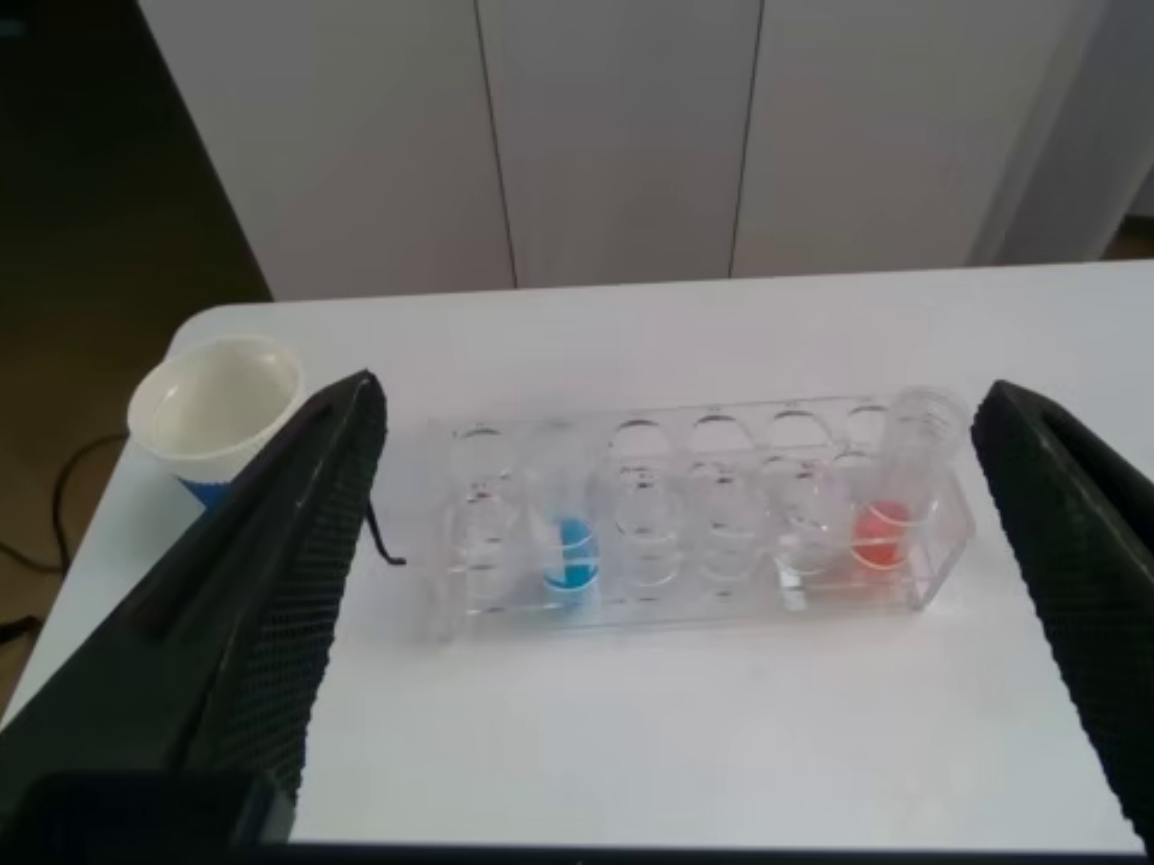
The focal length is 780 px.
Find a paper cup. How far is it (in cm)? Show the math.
Pixel: (222, 395)
Opposite edges: (161, 460), (267, 342)
Size in pixels = √((267 − 161)² + (460 − 342)²) = 159 px
Real size ≈ 7.1 cm
Depth = focal length × real size ÷ size in pixels = 780 × 7.1 ÷ 159 = 34.8 cm
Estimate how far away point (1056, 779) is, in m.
0.32
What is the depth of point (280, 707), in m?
0.08
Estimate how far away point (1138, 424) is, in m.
0.44
